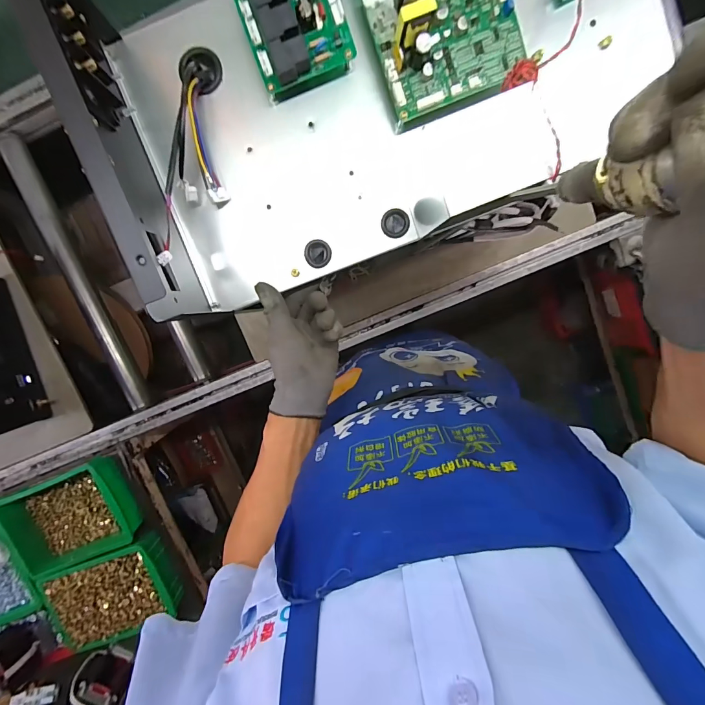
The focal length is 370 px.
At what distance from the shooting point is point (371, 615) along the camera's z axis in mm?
189

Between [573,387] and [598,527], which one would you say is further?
[573,387]

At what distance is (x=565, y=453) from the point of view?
0.276 meters

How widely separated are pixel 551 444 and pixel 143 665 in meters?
0.382

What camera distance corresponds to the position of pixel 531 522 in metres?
0.215

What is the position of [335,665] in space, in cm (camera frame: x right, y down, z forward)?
(-0.9, 15.5, 17.8)

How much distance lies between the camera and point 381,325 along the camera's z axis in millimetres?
754

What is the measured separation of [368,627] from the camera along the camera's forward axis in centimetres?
18.5

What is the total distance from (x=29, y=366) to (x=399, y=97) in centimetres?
81.1

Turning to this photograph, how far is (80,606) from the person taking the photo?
0.671 m

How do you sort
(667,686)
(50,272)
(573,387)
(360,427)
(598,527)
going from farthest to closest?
(573,387)
(50,272)
(360,427)
(598,527)
(667,686)

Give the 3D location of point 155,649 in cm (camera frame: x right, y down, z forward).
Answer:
(-17.7, 26.8, 31.3)

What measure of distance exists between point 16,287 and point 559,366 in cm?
168.8

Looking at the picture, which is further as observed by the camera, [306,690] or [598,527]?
[598,527]

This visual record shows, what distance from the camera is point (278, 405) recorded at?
1.283ft

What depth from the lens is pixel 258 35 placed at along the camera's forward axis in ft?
1.162

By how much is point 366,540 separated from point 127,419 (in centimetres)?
71.2

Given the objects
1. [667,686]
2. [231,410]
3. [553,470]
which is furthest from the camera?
[231,410]

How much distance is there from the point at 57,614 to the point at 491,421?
897 millimetres

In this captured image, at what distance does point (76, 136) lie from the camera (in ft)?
0.784

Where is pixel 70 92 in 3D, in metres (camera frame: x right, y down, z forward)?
(-0.186, -0.170, 0.240)

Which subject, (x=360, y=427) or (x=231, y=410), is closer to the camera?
(x=360, y=427)

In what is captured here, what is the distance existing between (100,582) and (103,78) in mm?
814
